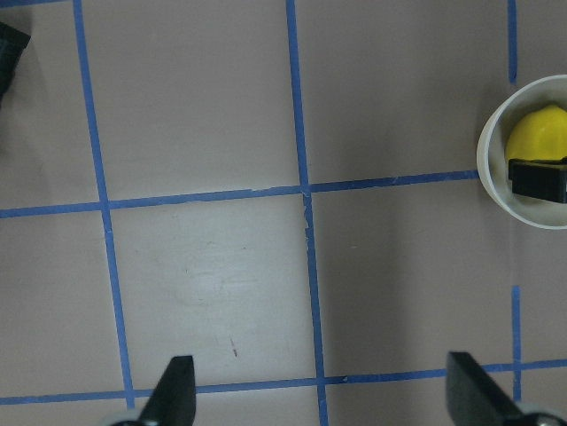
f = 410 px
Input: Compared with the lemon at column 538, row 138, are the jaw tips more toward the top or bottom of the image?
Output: bottom
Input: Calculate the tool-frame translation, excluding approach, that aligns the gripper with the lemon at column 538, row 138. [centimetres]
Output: right: 24.1; up: 10.5
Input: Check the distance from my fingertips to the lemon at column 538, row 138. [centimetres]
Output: 37.8
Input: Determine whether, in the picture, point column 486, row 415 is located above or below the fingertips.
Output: below
